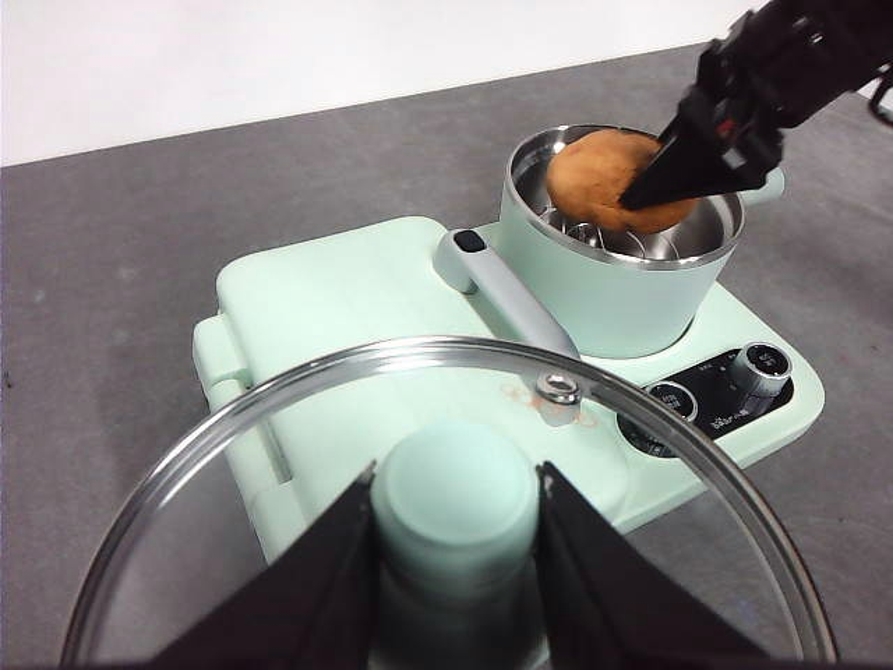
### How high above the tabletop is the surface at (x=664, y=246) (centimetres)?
9.5

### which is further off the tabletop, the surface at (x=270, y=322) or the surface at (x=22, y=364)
surface at (x=270, y=322)

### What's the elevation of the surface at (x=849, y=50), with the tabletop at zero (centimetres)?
25.2

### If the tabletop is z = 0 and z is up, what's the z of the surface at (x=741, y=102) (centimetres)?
21.4

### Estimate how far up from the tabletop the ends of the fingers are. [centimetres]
25.8

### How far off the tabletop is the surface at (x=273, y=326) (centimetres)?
8.6

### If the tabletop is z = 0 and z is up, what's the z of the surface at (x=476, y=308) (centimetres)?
8.8

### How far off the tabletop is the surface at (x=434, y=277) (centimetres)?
8.6

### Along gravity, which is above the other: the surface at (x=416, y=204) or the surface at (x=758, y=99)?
surface at (x=758, y=99)

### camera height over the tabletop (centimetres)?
36.8

